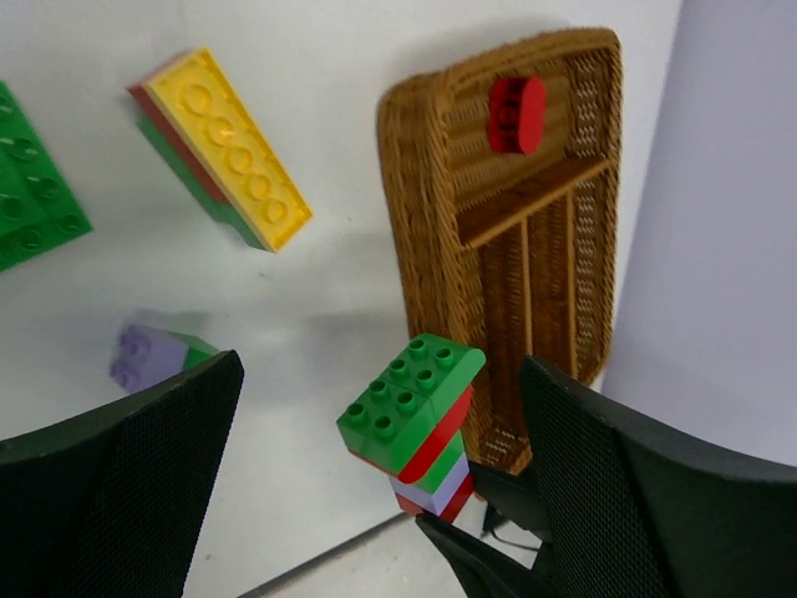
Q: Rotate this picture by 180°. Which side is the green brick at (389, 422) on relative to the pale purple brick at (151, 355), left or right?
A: left
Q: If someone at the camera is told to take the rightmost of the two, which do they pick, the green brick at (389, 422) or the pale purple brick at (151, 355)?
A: the green brick
